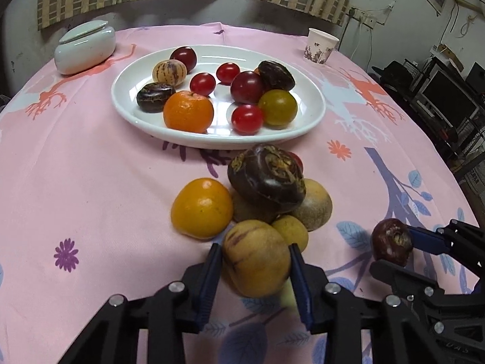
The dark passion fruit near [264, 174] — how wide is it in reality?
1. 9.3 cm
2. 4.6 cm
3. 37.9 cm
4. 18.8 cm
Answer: 2. 4.6 cm
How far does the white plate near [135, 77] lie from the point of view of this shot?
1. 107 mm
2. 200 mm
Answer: 2. 200 mm
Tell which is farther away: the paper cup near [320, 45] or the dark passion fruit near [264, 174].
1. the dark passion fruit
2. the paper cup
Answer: 2. the paper cup
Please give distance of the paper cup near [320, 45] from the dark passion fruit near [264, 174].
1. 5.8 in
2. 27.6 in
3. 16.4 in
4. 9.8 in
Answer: 3. 16.4 in
